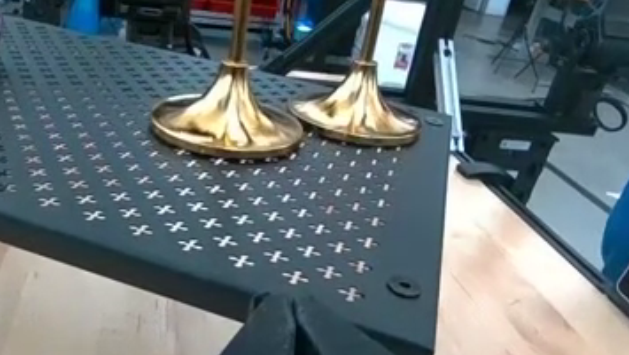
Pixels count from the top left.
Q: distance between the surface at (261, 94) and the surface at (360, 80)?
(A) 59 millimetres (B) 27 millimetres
(A)
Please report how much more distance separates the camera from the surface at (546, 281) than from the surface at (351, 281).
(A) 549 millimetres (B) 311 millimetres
(B)
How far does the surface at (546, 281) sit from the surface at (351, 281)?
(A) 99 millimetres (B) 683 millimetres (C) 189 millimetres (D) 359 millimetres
(D)
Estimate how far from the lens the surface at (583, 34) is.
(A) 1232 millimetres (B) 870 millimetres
(B)
